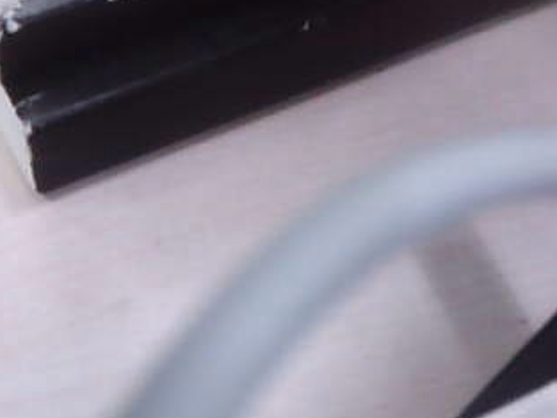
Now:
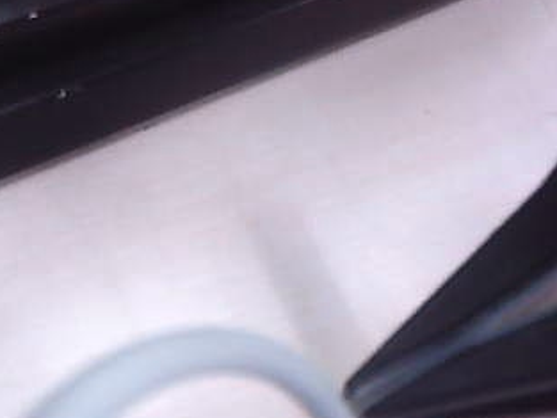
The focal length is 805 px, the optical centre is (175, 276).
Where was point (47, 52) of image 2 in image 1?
out of view
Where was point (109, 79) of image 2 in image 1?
[356, 11]
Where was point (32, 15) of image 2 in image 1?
out of view
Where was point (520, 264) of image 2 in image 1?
moved
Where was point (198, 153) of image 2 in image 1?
[438, 100]
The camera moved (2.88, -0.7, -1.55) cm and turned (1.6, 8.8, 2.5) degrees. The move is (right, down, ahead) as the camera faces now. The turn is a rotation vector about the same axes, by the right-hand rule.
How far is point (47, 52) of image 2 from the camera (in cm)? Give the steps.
In image 1: out of view, so can't triangulate
Depth by eye ≈ 20.9 cm
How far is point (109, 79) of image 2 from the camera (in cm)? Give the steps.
In image 1: (356, 11)
Lens distortion: small
With the camera's turn undone = (356, 11) rotated by (-1.6, -8.8, -2.5) degrees = (218, 36)
Parallax in x = 218 - 109 = 109 px
Pixels from centre = 218 - 175 = 43 px
Depth = (focal length * move right - pixels from centre * move ahead) / parallax = (805 * 2.88 - 43 * (-1.55)) / 109 = (2318.4 - (-66.65)) / 109 = 2385.05 / 109 = 21.9 cm
